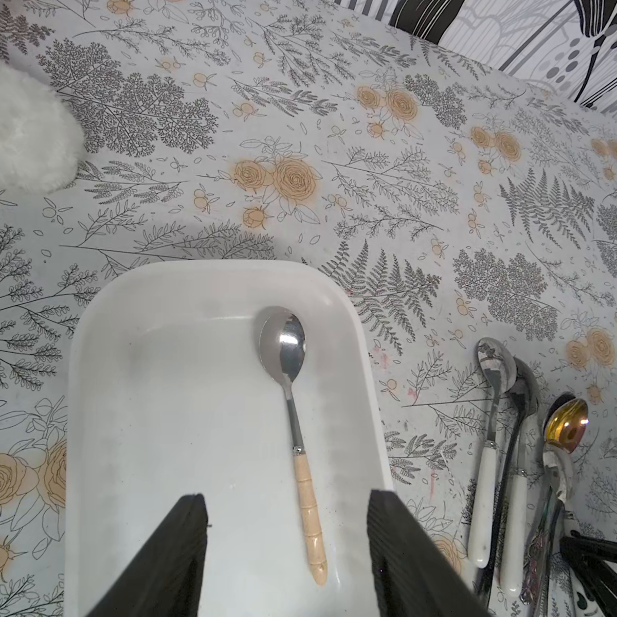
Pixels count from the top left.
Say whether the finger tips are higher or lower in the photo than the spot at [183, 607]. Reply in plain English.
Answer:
In the photo, the finger tips appear higher than the spot at [183, 607].
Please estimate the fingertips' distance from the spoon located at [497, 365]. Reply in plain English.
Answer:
Close to 30.5 centimetres.
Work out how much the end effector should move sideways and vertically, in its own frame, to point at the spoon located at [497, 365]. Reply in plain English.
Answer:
Shift 20.1 centimetres to the right and 10.1 centimetres down.
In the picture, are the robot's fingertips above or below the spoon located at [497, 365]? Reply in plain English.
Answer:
The robot's fingertips appear below the spoon located at [497, 365] in the picture.
